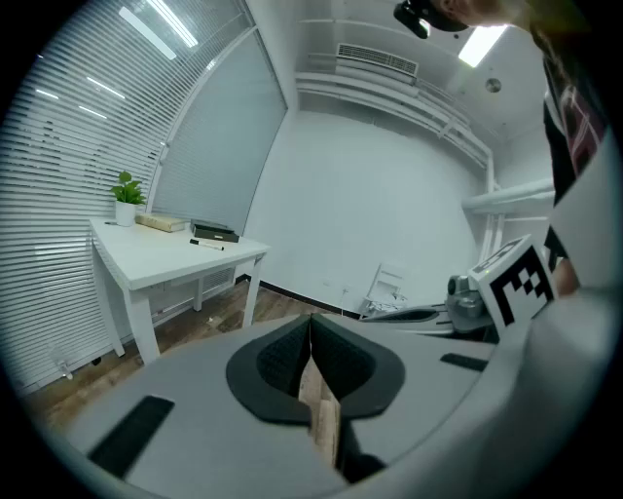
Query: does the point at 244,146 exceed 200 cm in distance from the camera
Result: No
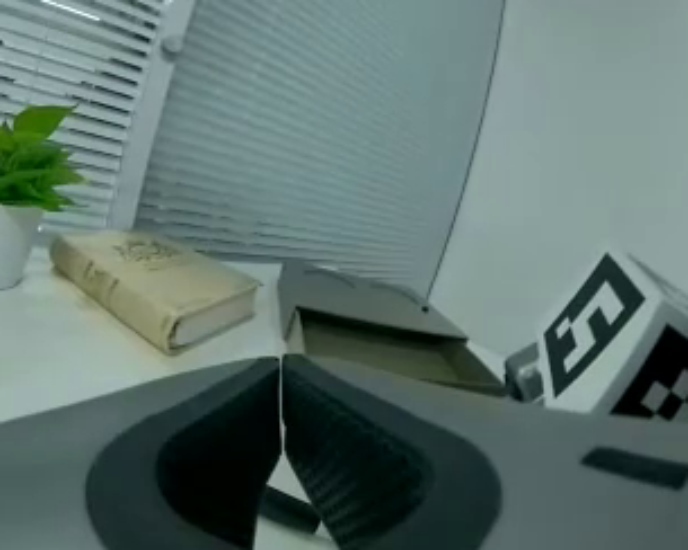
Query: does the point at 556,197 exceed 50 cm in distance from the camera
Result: Yes
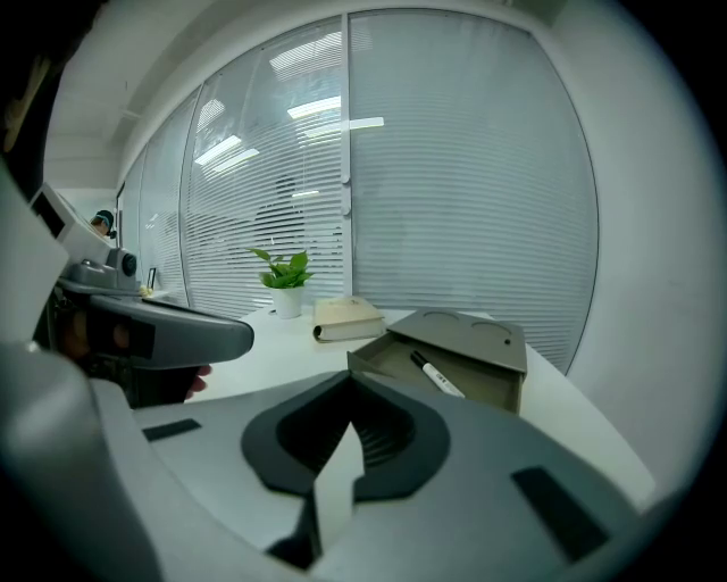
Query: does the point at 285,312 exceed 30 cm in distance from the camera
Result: Yes
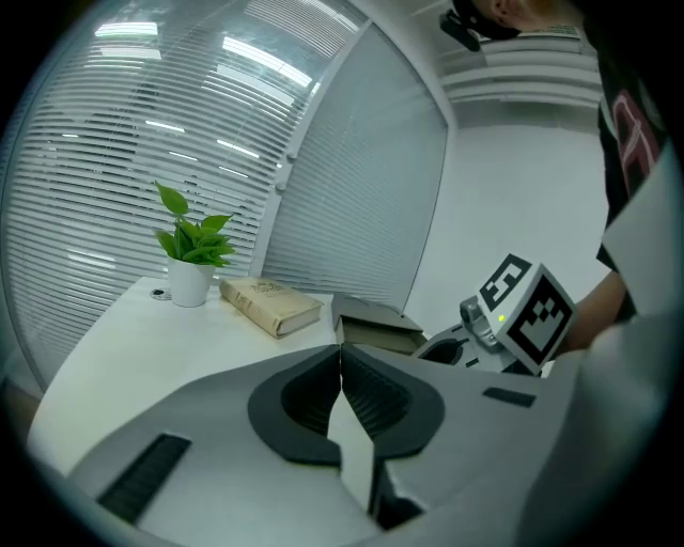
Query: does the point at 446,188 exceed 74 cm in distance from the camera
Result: Yes
